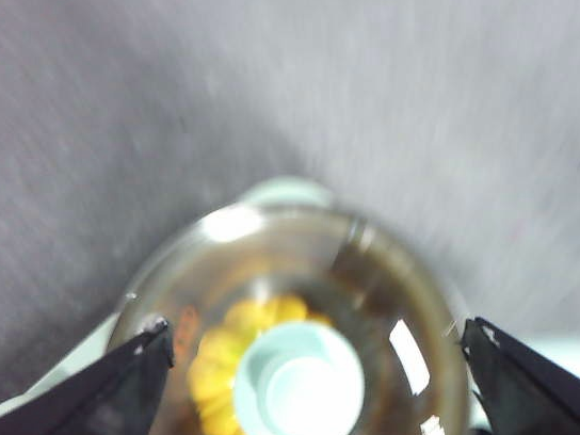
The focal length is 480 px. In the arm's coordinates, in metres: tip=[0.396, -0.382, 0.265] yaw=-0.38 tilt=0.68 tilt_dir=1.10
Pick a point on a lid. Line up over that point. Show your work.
Lid: at (290, 335)
Where the gripper would land: (312, 348)
Offset right in the picture ≈ -0.008 m
Offset up in the picture ≈ 0.007 m
Picture right, in the arm's axes = (cos(yaw), sin(yaw)) = (cos(-0.38), sin(-0.38)) = (0.929, -0.371)
Picture up, in the arm's axes = (-sin(yaw), cos(yaw)) = (0.371, 0.929)
Move = offset right × picture right + offset up × picture up = -0.008 × (0.929, -0.371) + 0.007 × (0.371, 0.929) = (-0.005, 0.009) m
Goal = tip + move = (0.396, -0.382) + (-0.005, 0.009) = (0.391, -0.373) m
Length of the move = √((-0.005)² + 0.009²) = 0.010 m
Lined up before the move (within 0.02 m)? 0.010 < 0.02, so yes
